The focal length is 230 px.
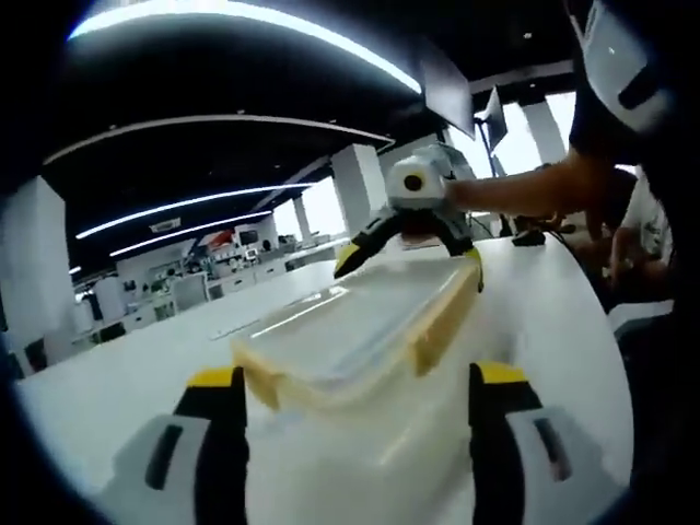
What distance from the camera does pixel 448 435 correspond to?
103 millimetres

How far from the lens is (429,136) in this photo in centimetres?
419.4

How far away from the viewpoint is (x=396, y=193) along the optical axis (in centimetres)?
28.9

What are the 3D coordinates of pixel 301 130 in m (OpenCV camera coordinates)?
(-0.836, -2.084, 3.189)

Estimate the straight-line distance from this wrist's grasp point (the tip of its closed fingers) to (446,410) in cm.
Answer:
8.5

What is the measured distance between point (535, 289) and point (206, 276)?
232.1 centimetres

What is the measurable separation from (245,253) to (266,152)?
2235 mm

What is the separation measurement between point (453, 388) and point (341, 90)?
3348 millimetres

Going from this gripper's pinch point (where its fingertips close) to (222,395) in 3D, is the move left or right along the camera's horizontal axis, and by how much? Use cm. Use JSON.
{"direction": "left", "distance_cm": 5.0}

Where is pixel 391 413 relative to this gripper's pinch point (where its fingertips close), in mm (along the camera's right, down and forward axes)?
(30, 61, 16)

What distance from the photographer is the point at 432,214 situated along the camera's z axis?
0.289 metres

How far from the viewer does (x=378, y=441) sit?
116mm

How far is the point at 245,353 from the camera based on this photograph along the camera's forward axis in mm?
110

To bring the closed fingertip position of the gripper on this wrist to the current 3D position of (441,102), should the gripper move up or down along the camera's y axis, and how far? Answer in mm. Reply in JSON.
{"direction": "up", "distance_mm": 633}

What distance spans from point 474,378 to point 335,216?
533.5 centimetres

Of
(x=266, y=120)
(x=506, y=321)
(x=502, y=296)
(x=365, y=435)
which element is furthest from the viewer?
(x=266, y=120)

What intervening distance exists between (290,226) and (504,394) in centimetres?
557.9

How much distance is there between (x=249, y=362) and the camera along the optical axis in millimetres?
105

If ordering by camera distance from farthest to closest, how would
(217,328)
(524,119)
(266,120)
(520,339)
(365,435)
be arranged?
1. (524,119)
2. (266,120)
3. (217,328)
4. (520,339)
5. (365,435)

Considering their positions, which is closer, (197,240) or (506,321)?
(506,321)

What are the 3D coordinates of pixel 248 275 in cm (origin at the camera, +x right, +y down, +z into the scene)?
(-116.5, 14.9, 237.6)

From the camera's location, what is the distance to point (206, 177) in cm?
332.5

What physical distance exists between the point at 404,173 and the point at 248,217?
595.2cm

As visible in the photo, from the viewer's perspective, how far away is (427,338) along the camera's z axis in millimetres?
101

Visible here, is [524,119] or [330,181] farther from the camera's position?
[330,181]

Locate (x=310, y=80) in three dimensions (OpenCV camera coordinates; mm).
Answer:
(-523, -2167, 2095)

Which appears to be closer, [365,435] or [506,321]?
[365,435]
